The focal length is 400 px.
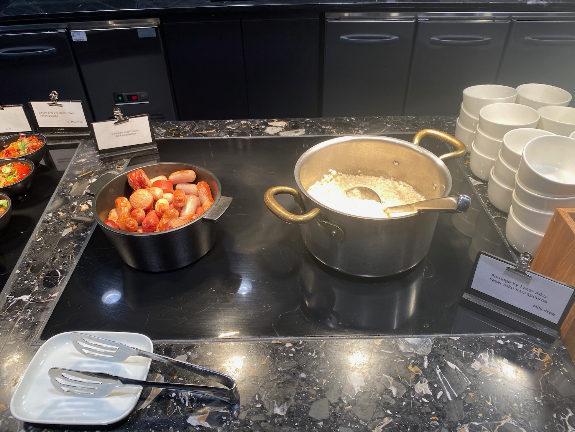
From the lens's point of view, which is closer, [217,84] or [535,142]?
[535,142]

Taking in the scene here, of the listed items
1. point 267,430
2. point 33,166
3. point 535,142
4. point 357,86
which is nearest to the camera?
point 267,430

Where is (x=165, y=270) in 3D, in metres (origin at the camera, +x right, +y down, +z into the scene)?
(-0.28, 0.12, 0.91)

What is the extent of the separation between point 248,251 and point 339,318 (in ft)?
0.93

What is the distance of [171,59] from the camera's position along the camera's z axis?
2408 mm

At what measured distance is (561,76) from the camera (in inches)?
96.5

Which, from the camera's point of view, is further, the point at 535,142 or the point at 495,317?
the point at 535,142

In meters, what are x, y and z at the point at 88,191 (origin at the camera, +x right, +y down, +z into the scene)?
(-0.51, -0.06, 1.03)

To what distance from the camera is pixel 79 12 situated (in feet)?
7.26

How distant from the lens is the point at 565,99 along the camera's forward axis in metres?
1.25

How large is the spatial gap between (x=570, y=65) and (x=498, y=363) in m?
2.44

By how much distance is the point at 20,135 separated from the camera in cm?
129

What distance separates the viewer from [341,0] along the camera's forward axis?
7.35 feet

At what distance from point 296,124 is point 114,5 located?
1603 mm

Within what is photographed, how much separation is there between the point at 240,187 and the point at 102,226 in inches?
16.8

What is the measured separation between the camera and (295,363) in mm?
724

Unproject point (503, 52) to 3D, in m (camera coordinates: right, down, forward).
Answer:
(1.26, -0.96, 2.37)

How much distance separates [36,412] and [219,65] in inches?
85.5

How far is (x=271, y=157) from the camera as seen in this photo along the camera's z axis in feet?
4.23

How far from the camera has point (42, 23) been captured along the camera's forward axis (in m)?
2.27

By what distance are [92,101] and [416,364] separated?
8.28 ft

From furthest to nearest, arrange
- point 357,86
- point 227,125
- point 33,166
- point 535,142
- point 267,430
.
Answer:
point 357,86 → point 227,125 → point 33,166 → point 535,142 → point 267,430

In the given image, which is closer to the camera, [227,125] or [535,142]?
[535,142]
